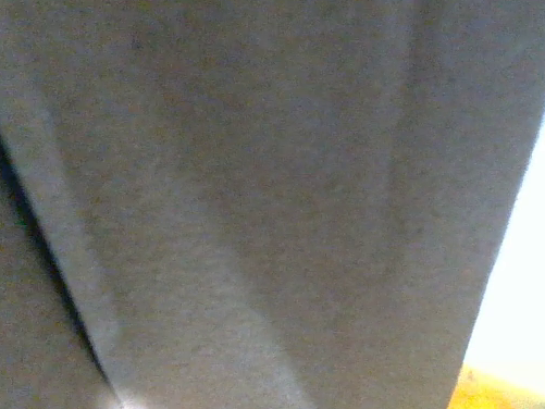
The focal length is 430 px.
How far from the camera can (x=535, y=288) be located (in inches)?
7.36

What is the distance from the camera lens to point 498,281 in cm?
19.1

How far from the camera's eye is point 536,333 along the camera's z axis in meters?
0.20

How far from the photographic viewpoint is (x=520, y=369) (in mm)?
215

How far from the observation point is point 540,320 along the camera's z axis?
195 millimetres

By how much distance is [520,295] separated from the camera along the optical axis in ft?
0.63

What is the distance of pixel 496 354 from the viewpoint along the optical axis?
8.47 inches
